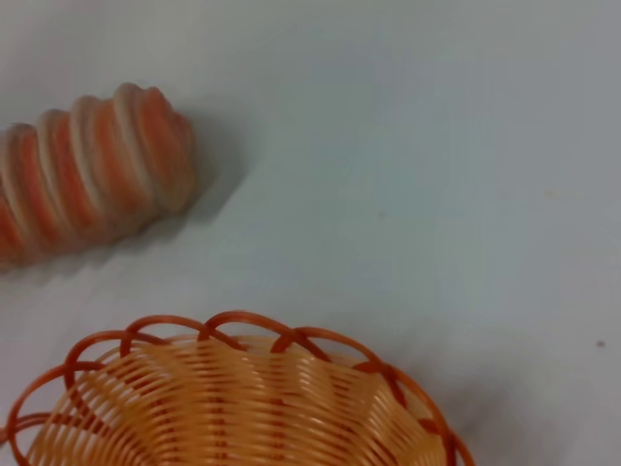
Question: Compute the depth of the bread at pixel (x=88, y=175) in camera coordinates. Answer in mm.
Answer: Around 233 mm.

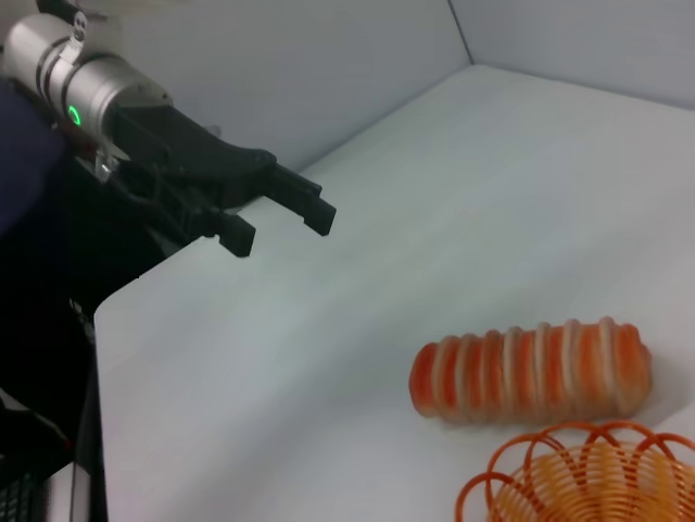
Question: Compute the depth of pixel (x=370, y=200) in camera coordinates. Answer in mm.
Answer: Around 719 mm.

